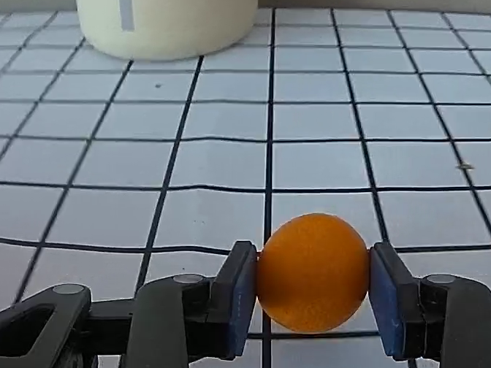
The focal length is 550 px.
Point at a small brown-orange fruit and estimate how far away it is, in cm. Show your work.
Position in the image: (312, 266)
Endpoints: (313, 213), (313, 332)
Apparent size = 332 − 213 = 119 px
True size ≈ 3.2 cm
Distance = focal length × true size / apparent size = 550 × 3.2 / 119 = 14.8 cm
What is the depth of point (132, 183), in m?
0.242
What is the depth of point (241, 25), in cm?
37.3
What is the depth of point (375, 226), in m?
0.225
